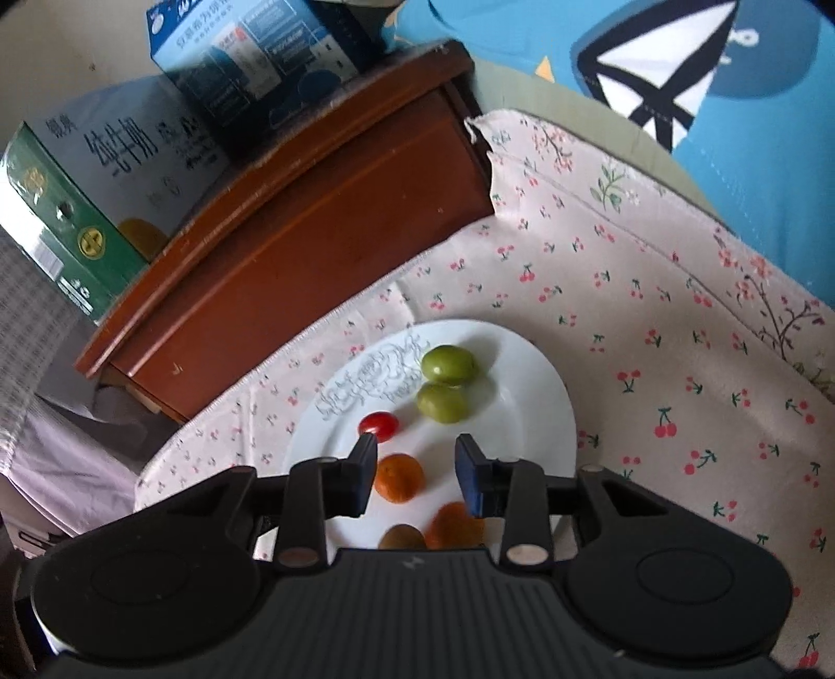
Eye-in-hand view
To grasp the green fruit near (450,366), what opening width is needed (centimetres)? Just about 2.5 cm.
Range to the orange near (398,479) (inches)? I'd estimate 8.3 in.
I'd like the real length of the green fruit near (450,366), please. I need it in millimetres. Around 36 mm, longest side.
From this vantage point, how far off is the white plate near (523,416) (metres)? Somewhere near 0.213 m.
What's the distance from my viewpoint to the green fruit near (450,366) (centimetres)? 24.0 cm from the camera.
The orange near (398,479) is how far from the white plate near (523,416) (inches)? Straight line: 3.1 in.
